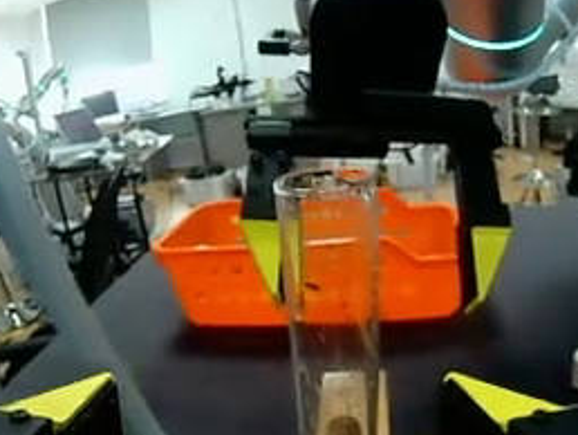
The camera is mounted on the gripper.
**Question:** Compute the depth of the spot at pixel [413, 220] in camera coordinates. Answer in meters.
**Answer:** about 0.515 m

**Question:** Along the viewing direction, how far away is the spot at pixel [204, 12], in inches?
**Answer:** about 197.4 in

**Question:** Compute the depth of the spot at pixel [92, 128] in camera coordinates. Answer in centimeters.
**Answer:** about 219.9 cm

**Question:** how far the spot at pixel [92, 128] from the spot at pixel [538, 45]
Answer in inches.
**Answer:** about 87.1 in

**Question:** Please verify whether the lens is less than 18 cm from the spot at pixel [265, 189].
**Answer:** no

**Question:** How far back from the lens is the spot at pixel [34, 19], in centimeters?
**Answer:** about 537.6 cm

